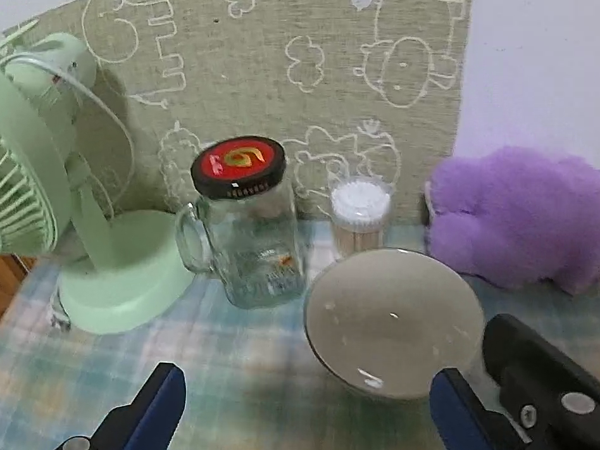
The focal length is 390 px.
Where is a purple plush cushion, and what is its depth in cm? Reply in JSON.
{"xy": [529, 219], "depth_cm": 30.8}
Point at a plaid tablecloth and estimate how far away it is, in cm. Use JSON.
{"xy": [238, 425], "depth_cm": 28.0}
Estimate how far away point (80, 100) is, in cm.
27.6
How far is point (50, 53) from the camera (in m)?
0.23
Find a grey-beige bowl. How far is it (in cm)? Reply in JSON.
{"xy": [393, 321], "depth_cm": 30.0}
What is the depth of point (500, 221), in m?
0.32
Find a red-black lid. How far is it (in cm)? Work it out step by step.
Pixel: (240, 163)
Endpoints: (192, 180), (284, 156)
Size in the image = √((284 − 192)² + (180 − 156)²) = 95 px
Physical size ≈ 6.9 cm
Depth = focal length × physical size ÷ size in the image = 390 × 6.9 ÷ 95 = 28.3 cm
